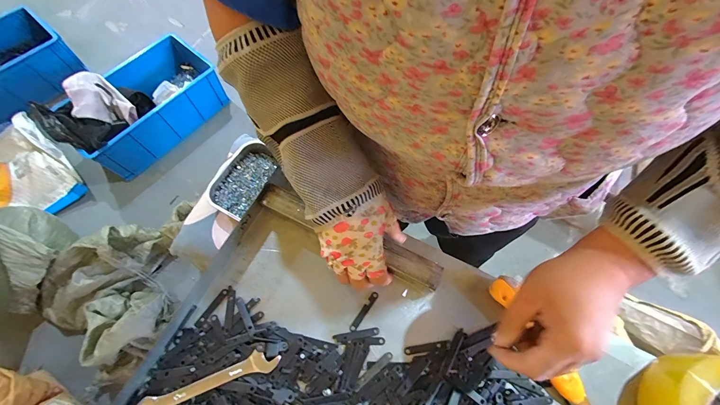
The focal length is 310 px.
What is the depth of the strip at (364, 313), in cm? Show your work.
Edges: (376, 292), (350, 330)
Physical span ~ 5.6 cm
Span in pixels = sqrt((376 - 350)**2 + (330 - 292)**2) = 46 px
Depth = focal length * physical span / span in pixels = 310 * 5.6 / 46 = 37.7 cm
